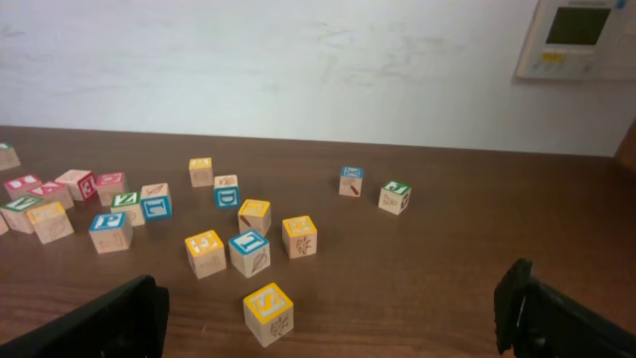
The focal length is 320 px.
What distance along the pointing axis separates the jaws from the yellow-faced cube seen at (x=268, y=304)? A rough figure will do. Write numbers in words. One hundred twenty millimetres
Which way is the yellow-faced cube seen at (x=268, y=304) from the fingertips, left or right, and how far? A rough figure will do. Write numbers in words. Thirty-eight millimetres left
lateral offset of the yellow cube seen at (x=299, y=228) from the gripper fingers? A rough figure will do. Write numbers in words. Eighteen millimetres left
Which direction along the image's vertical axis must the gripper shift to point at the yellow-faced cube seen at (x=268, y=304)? Down
